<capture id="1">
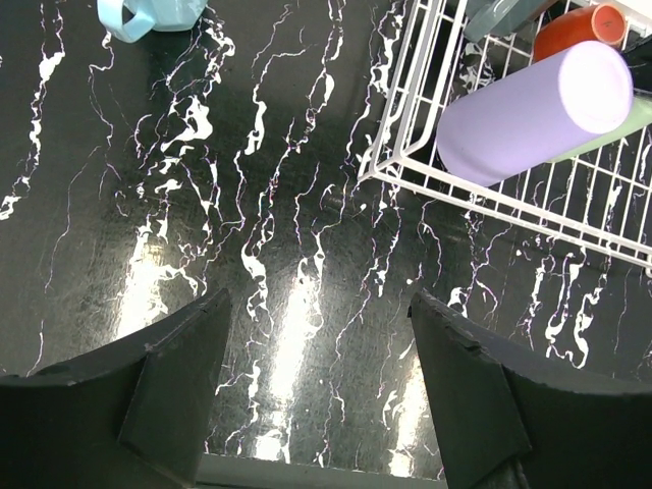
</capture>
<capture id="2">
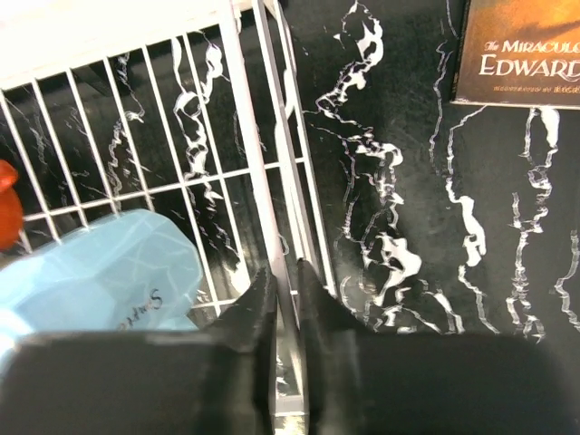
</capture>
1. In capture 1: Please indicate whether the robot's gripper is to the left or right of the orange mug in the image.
left
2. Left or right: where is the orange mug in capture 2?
left
